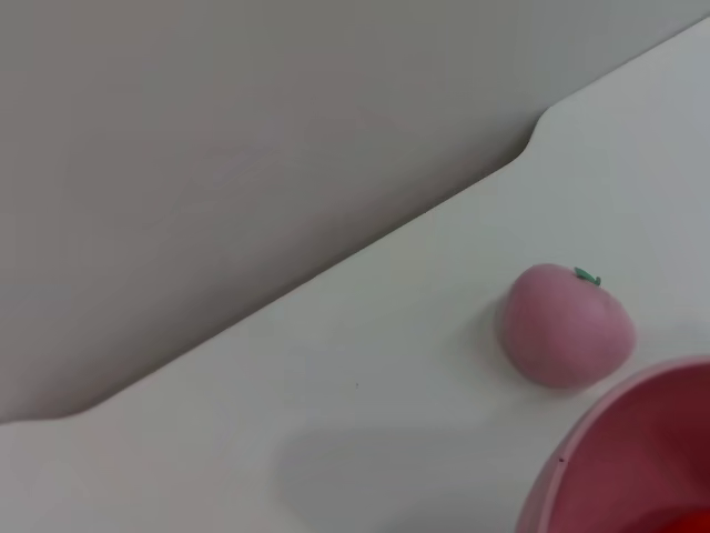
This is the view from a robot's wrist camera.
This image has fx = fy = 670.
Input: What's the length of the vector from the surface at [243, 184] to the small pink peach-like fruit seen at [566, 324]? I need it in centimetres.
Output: 17.9
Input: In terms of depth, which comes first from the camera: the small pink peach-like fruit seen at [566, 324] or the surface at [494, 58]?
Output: small pink peach-like fruit seen at [566, 324]
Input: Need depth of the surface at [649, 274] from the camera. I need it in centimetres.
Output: 38.1
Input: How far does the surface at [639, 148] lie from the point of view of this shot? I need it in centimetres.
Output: 44.6
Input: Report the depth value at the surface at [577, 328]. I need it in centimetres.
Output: 32.2
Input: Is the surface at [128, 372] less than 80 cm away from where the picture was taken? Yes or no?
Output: yes
